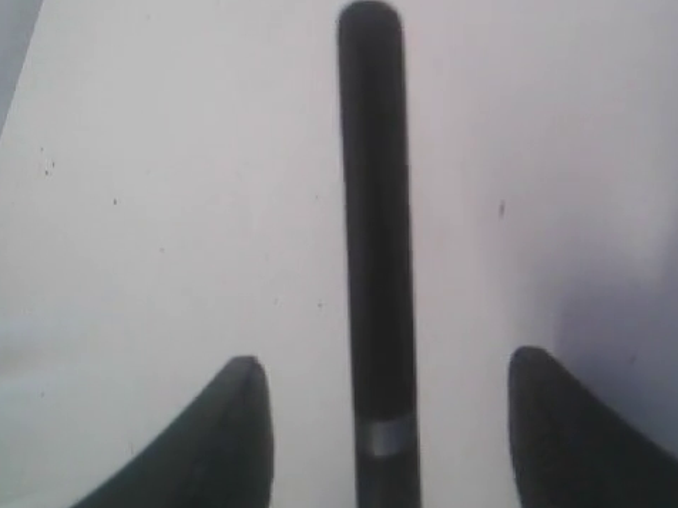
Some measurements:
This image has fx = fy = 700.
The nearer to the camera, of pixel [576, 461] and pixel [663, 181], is pixel [576, 461].
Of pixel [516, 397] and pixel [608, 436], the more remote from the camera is pixel [516, 397].
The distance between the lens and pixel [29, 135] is forty-eight centimetres.
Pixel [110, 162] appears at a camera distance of thirty-three centimetres.
